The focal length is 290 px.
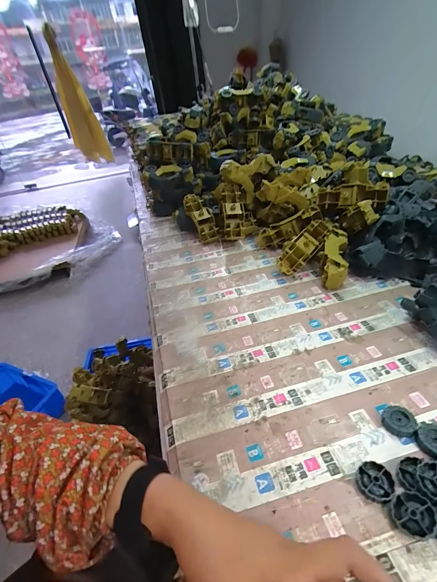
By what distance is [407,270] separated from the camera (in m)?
0.62

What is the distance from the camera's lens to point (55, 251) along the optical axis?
2.41 m

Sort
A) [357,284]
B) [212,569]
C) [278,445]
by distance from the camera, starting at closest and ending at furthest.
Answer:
[212,569] → [278,445] → [357,284]

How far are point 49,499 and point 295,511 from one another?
0.820 ft

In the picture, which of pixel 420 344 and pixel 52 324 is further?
pixel 52 324

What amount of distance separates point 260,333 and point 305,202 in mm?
435

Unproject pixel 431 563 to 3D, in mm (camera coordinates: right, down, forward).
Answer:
(204, 261, 277)

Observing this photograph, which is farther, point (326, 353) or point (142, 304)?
point (142, 304)

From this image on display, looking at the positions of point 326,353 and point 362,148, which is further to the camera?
point 362,148

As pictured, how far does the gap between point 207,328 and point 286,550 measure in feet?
1.27

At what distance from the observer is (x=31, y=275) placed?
7.274ft

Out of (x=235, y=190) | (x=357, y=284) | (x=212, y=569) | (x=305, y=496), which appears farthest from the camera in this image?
(x=235, y=190)

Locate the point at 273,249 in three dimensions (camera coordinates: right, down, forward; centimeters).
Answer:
(15.5, -11.6, 81.1)

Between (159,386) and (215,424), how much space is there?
0.12m

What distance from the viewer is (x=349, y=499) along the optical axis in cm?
32.3

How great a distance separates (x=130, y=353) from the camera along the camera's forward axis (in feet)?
4.09

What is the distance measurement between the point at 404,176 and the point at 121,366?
114.6cm

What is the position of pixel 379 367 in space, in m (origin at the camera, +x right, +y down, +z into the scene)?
(0.254, 0.121, 0.457)

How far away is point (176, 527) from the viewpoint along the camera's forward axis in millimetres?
215

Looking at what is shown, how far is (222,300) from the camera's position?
64.6cm

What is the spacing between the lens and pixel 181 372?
1.615 feet

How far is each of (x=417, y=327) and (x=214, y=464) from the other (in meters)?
0.42

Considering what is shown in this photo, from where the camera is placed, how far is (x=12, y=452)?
0.28m
